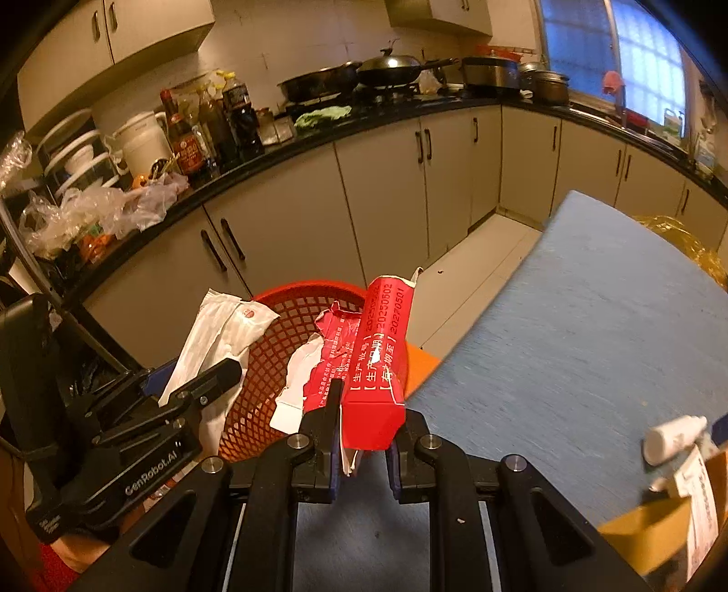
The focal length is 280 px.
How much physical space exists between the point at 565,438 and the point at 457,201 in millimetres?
1290

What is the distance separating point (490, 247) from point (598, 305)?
1.330 meters

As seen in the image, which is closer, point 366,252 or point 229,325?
point 229,325

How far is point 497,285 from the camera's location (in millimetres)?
1207

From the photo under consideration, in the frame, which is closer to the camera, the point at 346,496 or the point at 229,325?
the point at 346,496

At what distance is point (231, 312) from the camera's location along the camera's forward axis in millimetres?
184

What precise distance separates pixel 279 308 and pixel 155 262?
0.454m

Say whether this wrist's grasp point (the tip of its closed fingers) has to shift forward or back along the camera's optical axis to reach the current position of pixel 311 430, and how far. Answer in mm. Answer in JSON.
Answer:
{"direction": "back", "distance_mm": 46}

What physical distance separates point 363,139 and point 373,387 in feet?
2.735

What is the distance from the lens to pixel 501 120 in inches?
43.83

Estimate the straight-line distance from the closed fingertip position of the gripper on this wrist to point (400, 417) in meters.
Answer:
0.048

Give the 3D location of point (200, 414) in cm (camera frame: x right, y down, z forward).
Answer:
(-8.7, 5.5, 12.8)

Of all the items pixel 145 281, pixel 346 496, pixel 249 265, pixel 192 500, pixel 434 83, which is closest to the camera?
pixel 192 500

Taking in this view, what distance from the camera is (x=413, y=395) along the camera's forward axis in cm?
18.9

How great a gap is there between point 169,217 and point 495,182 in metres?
1.627

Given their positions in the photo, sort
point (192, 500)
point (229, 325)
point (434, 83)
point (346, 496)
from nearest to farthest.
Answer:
1. point (192, 500)
2. point (346, 496)
3. point (229, 325)
4. point (434, 83)

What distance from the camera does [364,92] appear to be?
0.931 meters

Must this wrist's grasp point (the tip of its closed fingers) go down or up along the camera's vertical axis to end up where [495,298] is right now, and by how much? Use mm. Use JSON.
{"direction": "up", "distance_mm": 50}

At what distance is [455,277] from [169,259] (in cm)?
118.7

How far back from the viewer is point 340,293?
27.4 cm

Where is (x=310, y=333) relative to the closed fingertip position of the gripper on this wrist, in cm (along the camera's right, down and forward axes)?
(-5.6, -1.4, 18.9)

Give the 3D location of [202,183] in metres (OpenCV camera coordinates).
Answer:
(-0.363, -0.303, 0.523)

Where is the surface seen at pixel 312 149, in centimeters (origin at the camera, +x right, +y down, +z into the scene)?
(-12.3, -43.2, 63.7)

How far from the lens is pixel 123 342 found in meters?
0.525

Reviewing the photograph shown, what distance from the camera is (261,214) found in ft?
2.119

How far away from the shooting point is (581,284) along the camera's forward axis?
8.77 inches
